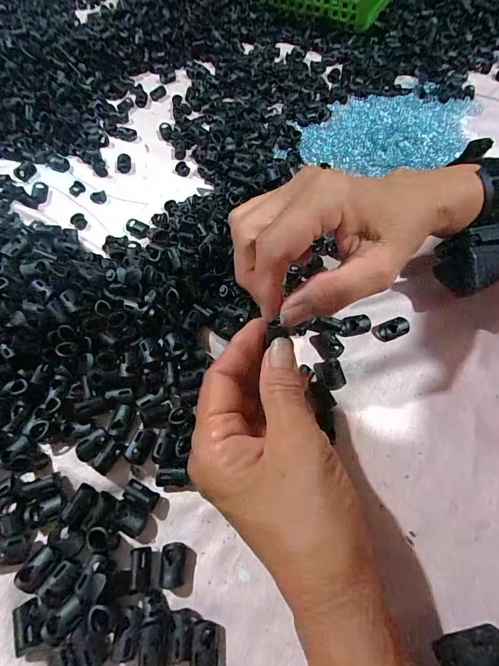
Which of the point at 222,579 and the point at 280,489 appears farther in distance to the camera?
the point at 222,579

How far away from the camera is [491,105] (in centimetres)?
40.5

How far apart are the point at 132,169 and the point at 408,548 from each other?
37.9cm

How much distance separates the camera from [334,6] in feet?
1.429

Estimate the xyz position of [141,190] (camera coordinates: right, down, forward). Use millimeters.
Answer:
(-107, -143, 344)

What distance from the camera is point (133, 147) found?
37.0 centimetres

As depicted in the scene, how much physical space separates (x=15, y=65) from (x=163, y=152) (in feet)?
0.651

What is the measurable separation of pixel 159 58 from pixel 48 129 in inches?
7.08

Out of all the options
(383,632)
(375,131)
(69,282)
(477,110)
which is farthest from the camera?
(477,110)

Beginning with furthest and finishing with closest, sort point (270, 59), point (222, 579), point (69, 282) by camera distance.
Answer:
point (270, 59) > point (69, 282) > point (222, 579)

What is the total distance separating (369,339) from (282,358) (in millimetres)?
105

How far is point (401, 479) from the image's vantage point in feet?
0.784

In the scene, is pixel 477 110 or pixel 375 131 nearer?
pixel 375 131

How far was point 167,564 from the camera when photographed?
0.213 m

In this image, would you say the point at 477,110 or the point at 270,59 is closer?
the point at 477,110

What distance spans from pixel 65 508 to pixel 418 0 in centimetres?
71.3

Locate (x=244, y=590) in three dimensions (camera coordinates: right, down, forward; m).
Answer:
(-0.003, 0.135, 0.213)

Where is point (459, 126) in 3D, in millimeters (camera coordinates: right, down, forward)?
(231, -229, 378)

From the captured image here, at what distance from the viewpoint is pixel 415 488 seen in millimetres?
237

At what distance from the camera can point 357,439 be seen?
0.249m

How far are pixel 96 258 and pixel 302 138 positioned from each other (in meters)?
0.243

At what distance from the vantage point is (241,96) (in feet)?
1.317

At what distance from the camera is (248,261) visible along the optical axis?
0.210 metres
